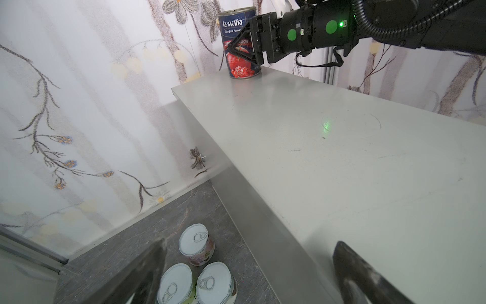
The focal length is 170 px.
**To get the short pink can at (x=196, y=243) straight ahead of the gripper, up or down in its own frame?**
down

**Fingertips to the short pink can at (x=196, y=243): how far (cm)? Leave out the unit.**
38.5

